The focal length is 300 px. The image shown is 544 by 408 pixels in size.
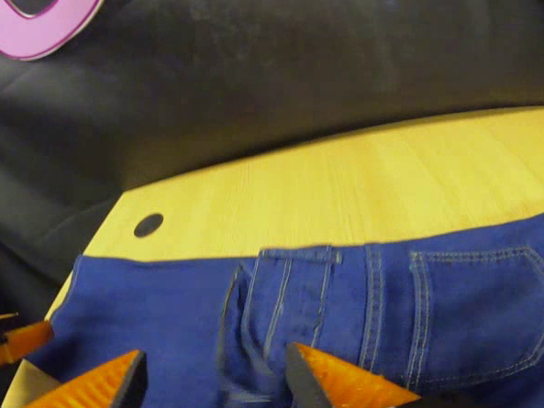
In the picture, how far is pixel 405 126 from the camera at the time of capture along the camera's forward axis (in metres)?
0.44

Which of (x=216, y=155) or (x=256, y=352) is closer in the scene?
(x=256, y=352)

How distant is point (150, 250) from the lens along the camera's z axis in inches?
15.08

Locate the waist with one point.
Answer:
(476, 314)

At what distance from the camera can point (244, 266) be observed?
0.27m

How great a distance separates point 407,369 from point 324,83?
0.40 meters

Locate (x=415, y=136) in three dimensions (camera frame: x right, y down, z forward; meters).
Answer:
(0.231, -0.123, 0.419)

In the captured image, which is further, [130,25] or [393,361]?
[130,25]

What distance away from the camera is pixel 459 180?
326 millimetres

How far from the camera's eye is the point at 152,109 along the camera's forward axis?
1.361ft

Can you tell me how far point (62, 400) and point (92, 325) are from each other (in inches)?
10.11

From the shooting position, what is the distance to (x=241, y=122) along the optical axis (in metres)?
0.44

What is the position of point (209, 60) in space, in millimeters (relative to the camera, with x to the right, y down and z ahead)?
(-76, -232, 368)

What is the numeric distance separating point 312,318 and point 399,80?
1.307 feet

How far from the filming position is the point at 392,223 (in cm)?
31.0

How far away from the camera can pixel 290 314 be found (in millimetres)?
201

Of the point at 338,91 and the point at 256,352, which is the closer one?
the point at 256,352

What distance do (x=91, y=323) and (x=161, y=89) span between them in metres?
0.38
